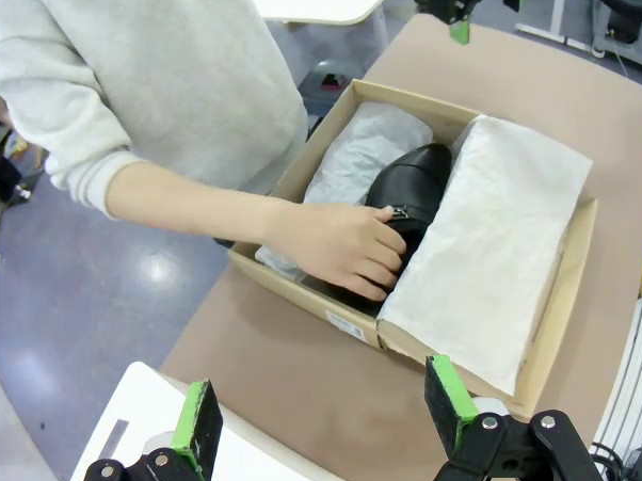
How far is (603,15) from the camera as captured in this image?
1.546m

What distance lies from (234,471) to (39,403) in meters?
2.031

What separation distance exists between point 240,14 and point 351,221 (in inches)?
14.85

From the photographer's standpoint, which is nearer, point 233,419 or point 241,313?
point 233,419

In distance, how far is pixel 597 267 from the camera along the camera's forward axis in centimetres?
46.9

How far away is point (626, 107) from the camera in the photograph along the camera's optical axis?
57.4 cm

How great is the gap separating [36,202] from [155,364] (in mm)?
1924

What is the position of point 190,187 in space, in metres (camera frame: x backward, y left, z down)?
(-0.432, 0.152, -0.063)

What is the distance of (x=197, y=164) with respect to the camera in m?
0.612

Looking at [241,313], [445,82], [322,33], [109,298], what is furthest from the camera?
[322,33]

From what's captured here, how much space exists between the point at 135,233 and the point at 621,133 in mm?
2192

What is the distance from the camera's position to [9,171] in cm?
246.2

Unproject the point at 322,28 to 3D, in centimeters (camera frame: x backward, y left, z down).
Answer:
(-239.8, -1.6, -146.2)

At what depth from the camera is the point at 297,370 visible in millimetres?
509

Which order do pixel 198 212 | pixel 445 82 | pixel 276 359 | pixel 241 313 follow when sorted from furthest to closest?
pixel 445 82 → pixel 241 313 → pixel 276 359 → pixel 198 212

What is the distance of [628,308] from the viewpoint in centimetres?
42.9

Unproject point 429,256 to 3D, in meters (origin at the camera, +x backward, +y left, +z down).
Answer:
(-0.415, -0.119, 0.017)

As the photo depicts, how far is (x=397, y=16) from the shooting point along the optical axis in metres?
2.273

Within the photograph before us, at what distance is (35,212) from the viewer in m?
2.428

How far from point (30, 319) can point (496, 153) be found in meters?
2.655

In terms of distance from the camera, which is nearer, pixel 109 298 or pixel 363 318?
pixel 363 318

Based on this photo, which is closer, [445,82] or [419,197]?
[419,197]

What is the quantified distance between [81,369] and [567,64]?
2.350m
